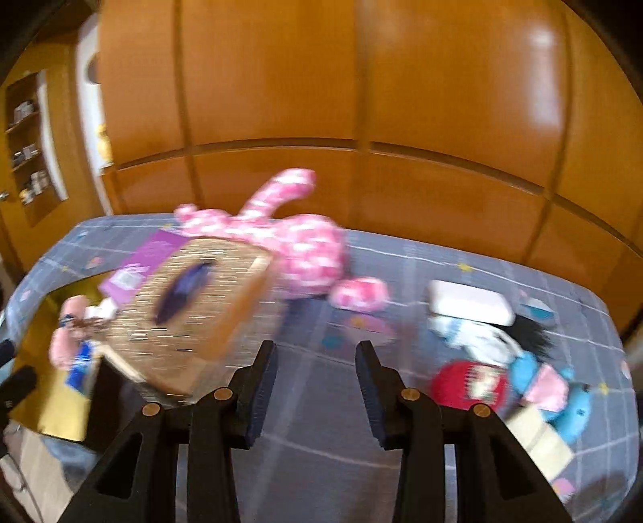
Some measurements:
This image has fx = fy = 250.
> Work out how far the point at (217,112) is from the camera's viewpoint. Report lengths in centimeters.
Roughly 38 centimeters
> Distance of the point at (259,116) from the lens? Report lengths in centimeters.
Roughly 37 centimeters
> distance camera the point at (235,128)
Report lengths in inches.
Roughly 16 inches
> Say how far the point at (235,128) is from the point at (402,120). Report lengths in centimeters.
Roughly 31 centimeters
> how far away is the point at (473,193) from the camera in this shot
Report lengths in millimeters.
Roughly 359 millimeters
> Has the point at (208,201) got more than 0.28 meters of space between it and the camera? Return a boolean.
True
